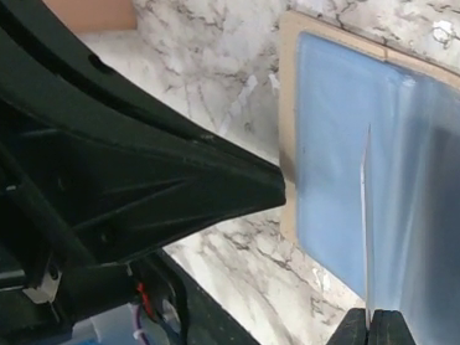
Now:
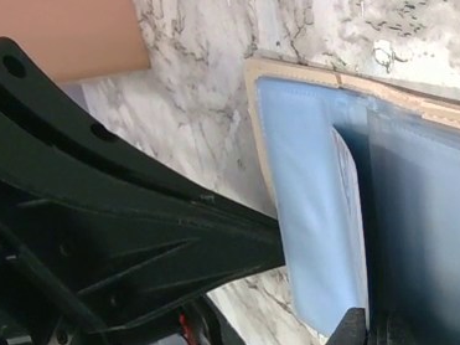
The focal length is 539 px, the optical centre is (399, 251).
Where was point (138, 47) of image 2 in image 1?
[122, 7]
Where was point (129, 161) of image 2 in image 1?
moved
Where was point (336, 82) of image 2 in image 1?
[383, 55]
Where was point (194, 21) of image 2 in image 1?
out of view
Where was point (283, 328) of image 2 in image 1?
[277, 286]
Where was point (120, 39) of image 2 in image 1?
out of view
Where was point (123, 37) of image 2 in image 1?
out of view
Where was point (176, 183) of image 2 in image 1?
moved
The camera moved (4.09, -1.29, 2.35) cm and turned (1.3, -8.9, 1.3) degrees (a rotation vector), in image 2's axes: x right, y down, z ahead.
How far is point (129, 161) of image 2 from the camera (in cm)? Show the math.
Match in image 1: it moved, so can't triangulate
Depth ≈ 19.2 cm
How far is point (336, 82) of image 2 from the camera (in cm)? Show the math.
Match in image 1: (383, 55)
Lens distortion: small
With the camera's turn undone = (383, 55) rotated by (-1.3, 8.9, -1.3) degrees = (463, 67)
Shift in x = 463 − 336 = 127 px
Pixels from centre = 463 − 399 = 64 px
Depth = (focal length × move right − pixels from centre × move ahead) ÷ shift = (539 × 4.09 − 64 × 2.35) ÷ 127 = (2204.51 − 150.4) ÷ 127 = 2054.11 ÷ 127 = 16.2 cm
